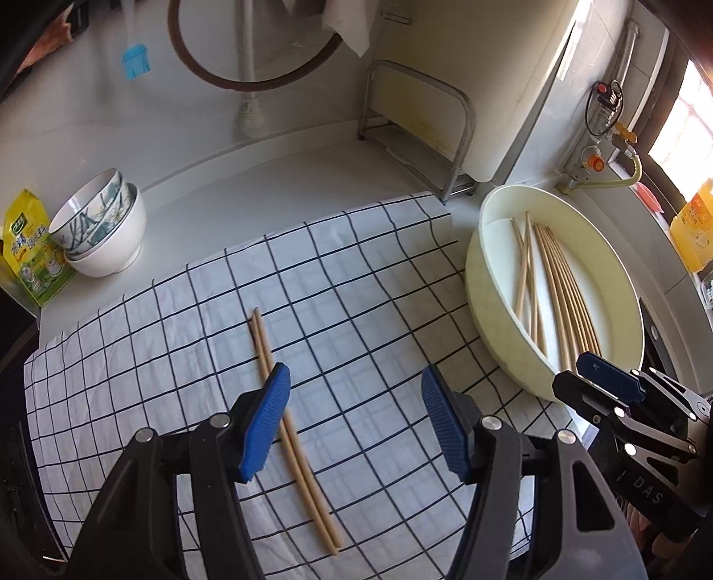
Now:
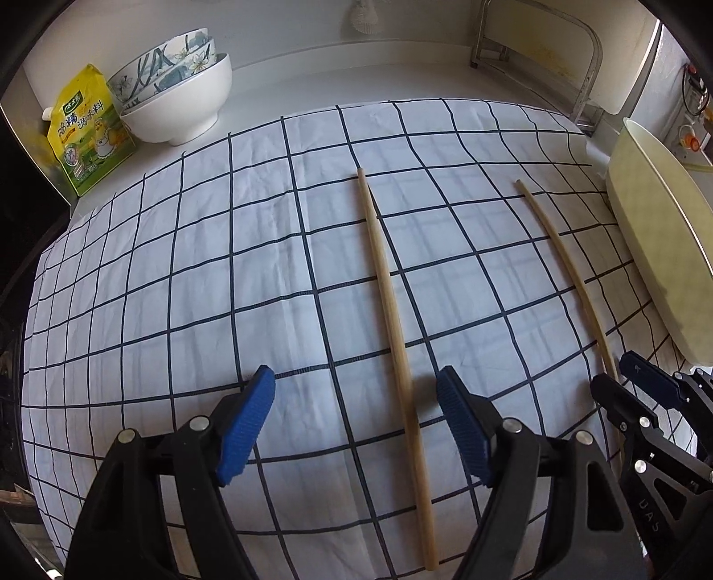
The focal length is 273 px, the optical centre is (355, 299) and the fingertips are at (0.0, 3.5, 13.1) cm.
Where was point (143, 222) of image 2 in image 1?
[109, 357]
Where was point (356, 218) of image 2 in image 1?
[246, 358]
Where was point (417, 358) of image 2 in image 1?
[307, 438]
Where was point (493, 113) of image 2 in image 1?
[353, 227]
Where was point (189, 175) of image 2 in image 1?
[132, 319]
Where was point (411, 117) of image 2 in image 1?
[280, 253]
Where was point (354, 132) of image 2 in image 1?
[239, 277]
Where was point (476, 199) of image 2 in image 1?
[326, 326]
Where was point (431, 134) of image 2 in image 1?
[297, 265]
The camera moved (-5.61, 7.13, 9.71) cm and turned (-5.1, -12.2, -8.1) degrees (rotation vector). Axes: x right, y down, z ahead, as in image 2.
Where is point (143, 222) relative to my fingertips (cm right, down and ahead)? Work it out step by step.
Match in image 1: (109, 357)
Lens distortion: too large to triangulate
Estimated depth: about 17.1 cm
Right of the camera: about -17.7 cm
Down from the camera: about -6.4 cm
Offset = (right, down, depth) - fingertips = (-17.7, -6.4, 17.1) - (0.0, 3.5, 13.1) = (-17.7, -9.9, 4.0) cm
Between the fingers? no
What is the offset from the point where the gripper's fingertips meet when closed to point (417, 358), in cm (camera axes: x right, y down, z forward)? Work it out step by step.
Match in image 1: (307, 438)
Lens distortion: too large to triangulate
Estimated depth: about 12.6 cm
Right of the camera = (x - centre x) * depth / focal length = (417 - 355) * 12.6 / 273 = 2.9 cm
Down from the camera = (y - centre y) * depth / focal length = (358 - 299) * 12.6 / 273 = 2.7 cm
Offset = (right, down, depth) - fingertips = (2.9, 2.7, 12.6) - (0.0, 3.5, 13.1) = (2.9, -0.8, -0.5) cm
Between the fingers? maybe
